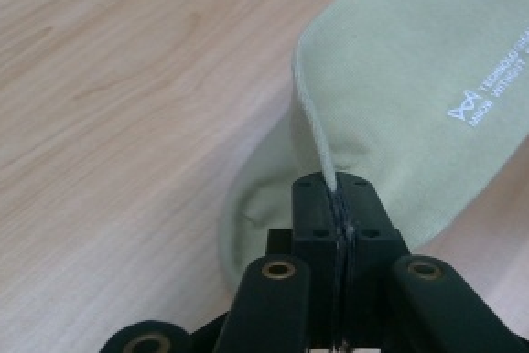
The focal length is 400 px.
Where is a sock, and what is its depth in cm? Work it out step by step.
Location: (416, 92)
Edges: (310, 24), (495, 174)
Apparent size = √((495 - 310)² + (174 - 24)²) = 238 px
Physical size ≈ 6.7 cm
Depth = focal length × physical size / apparent size = 400 × 6.7 / 238 = 11.3 cm
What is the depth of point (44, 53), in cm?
25.1
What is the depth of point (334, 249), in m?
0.08
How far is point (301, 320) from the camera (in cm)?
6.2
